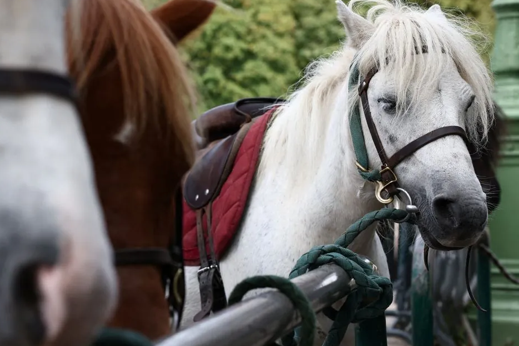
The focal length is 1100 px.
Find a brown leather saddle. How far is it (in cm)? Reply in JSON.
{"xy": [213, 177], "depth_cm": 239.6}
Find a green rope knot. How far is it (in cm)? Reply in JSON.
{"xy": [357, 271], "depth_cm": 144.6}
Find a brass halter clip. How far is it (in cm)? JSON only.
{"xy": [381, 182], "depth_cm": 205.6}
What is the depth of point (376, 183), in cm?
208.0
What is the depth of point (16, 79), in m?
1.088
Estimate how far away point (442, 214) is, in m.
1.943
